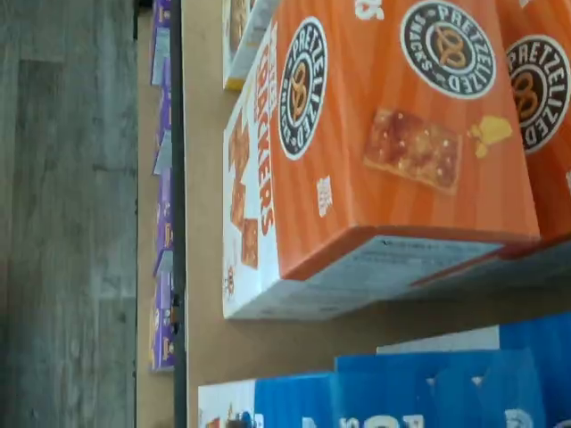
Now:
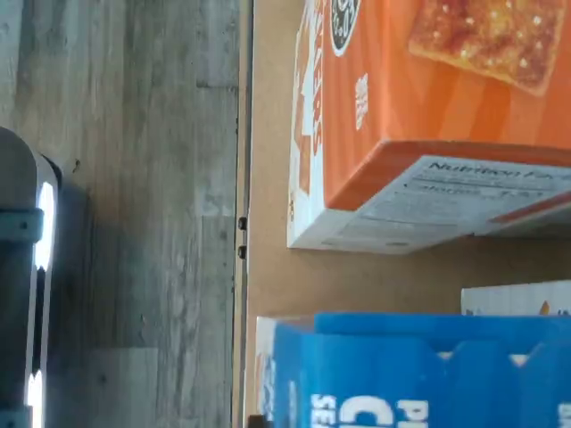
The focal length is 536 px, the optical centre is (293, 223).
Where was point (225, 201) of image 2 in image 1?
[124, 282]
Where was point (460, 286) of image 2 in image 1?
[375, 345]
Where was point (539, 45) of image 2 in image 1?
[448, 160]
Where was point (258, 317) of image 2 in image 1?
[200, 387]
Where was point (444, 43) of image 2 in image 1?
[387, 158]
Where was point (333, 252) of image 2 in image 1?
[265, 322]
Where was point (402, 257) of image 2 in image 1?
[326, 322]
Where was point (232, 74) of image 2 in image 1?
[130, 157]
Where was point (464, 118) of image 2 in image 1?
[405, 209]
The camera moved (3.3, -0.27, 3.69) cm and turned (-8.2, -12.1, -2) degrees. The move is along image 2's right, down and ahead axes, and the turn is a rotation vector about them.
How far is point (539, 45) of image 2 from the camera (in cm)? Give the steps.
Match in image 1: (448, 160)
Lens distortion: small
Corrected for the turn = (448, 160) rotated by (8.2, 12.1, 2) degrees = (592, 79)
Parallax in x = 592 - 539 = 53 px
Pixels from centre = 592 - 293 = 299 px
Depth = (focal length * move right - pixels from centre * move ahead) / parallax = (536 * 3.3 - 299 * 3.69) / 53 = (1768.8 - 1103.31) / 53 = 665.49 / 53 = 12.6 cm
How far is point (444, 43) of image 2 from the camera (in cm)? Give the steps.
Match in image 1: (387, 158)
Lens distortion: small
Corrected for the turn = (387, 158) rotated by (8.2, 12.1, 2) degrees = (519, 77)
Parallax in x = 519 - 444 = 75 px
Pixels from centre = 519 - 293 = 226 px
Depth = (focal length * move right - pixels from centre * move ahead) / parallax = (536 * 3.3 - 226 * 3.69) / 75 = (1768.8 - 833.94) / 75 = 934.86 / 75 = 12.5 cm
